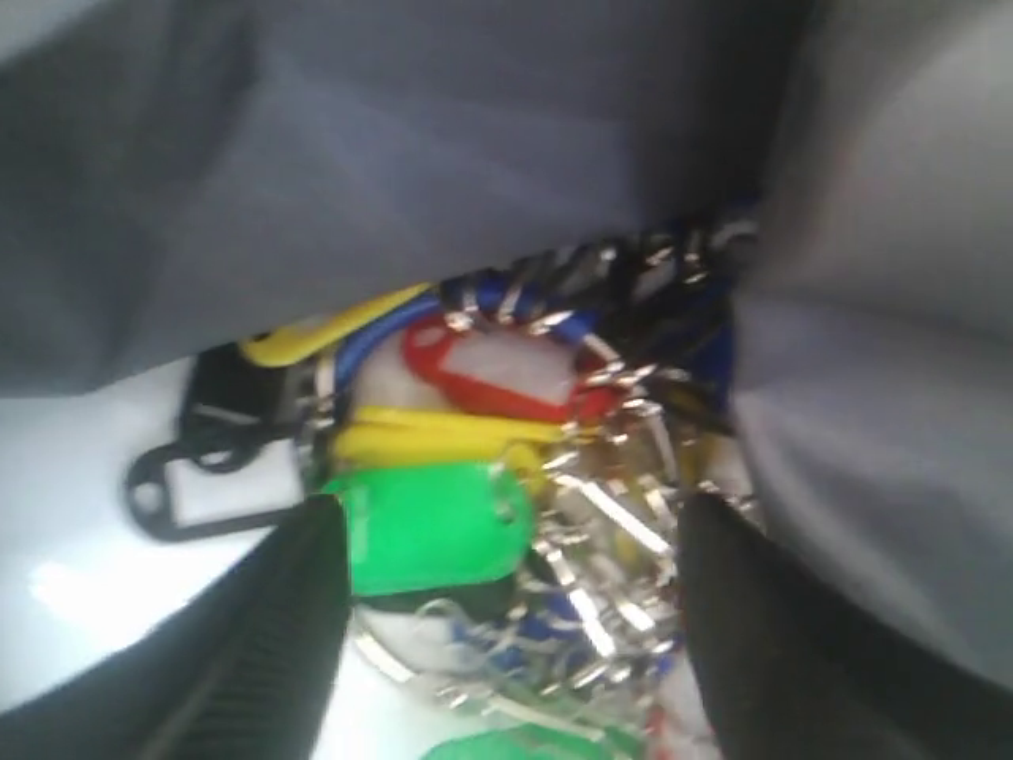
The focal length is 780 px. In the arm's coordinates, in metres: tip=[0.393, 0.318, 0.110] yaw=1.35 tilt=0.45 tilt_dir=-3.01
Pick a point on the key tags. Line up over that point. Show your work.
Key tags: at (436, 524)
Where the gripper would land: (540, 526)
Gap right in the image ~ -0.021 m
Gap up in the image ~ 0.000 m
Image right, in the arm's axes = (cos(yaw), sin(yaw)) = (cos(1.35), sin(1.35)) = (0.219, 0.976)
Image up, in the arm's axes = (-sin(yaw), cos(yaw)) = (-0.976, 0.219)
Move = gap right * image right + gap up * image up = -0.021 * (0.219, 0.976) + 0.000 * (-0.976, 0.219) = (-0.005, -0.020) m
Target = tip + move = (0.393, 0.318) + (-0.005, -0.020) = (0.388, 0.298) m
Distance to move = sqrt((-0.005)**2 + (-0.020)**2) = 0.021 m
Lined up to begin with (within 0.02 m)? 0.021 >= 0.02, so no
